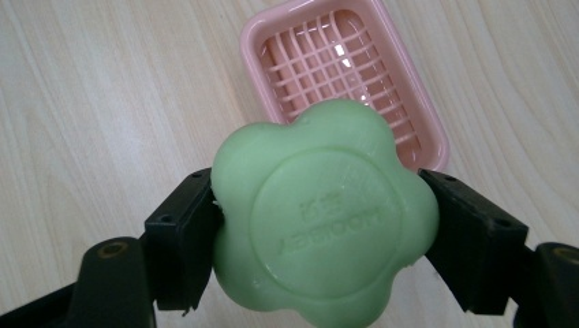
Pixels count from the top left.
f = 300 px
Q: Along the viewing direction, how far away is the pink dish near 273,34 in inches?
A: 6 inches
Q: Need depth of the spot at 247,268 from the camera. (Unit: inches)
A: 3 inches
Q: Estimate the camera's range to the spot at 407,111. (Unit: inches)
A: 7 inches
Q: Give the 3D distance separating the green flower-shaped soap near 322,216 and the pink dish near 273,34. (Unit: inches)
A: 5 inches
